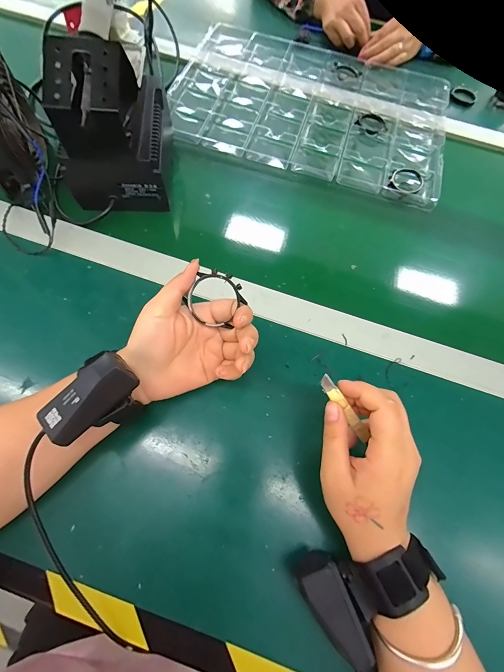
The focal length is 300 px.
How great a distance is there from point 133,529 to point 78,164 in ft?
1.247

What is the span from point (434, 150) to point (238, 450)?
0.540 m

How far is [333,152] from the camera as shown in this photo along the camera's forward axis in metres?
0.471

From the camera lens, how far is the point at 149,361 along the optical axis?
25.3 centimetres

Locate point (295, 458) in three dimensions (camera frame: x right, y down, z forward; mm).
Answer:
(42, 119, 294)

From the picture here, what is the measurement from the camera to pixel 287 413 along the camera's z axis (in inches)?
12.24

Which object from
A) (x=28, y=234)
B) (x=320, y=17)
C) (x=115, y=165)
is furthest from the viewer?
(x=320, y=17)

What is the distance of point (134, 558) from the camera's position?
0.853 ft

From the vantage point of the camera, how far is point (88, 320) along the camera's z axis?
1.109 ft

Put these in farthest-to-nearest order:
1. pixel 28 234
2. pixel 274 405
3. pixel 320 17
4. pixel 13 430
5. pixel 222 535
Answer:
pixel 320 17 > pixel 28 234 > pixel 274 405 > pixel 222 535 > pixel 13 430

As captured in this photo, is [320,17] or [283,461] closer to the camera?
[283,461]

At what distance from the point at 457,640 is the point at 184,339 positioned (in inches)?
11.49

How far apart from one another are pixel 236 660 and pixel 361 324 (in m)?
0.320

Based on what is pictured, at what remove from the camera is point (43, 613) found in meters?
0.414

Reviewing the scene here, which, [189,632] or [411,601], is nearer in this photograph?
[411,601]

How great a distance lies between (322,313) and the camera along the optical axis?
0.354 m

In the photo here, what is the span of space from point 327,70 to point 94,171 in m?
0.462

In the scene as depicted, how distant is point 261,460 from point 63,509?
0.177 meters

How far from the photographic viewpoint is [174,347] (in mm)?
265

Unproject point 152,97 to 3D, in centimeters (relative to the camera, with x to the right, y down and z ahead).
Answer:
(-12.1, -29.1, 37.0)

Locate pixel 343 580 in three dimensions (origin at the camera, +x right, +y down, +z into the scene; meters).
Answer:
(0.069, 0.184, 0.229)

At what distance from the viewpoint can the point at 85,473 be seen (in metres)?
0.274
